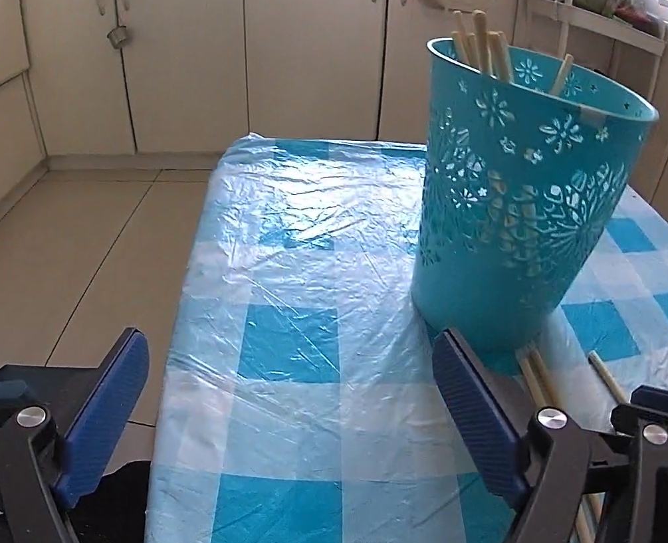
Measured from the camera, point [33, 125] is 100.6 centimetres away.
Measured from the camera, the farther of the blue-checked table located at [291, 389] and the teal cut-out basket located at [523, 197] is the blue-checked table.
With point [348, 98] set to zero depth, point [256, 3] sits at -18.7 centimetres.
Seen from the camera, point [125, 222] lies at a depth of 100.2 centimetres.
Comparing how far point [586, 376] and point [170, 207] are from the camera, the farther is point [170, 207].
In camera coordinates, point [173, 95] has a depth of 102.1 centimetres.
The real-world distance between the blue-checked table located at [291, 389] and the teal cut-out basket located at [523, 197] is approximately 14.8 centimetres.
